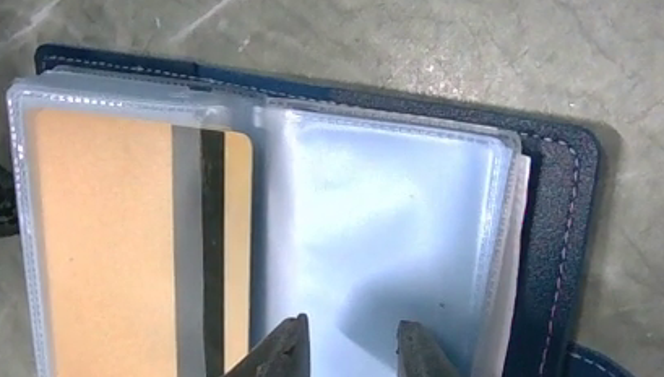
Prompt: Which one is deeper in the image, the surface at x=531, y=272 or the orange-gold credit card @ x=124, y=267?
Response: orange-gold credit card @ x=124, y=267

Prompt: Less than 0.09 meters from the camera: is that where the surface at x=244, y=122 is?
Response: No.

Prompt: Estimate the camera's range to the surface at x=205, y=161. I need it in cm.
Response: 16

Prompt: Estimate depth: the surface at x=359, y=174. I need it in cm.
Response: 15

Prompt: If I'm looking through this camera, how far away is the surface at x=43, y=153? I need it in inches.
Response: 7

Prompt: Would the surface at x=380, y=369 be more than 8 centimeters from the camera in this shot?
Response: Yes.

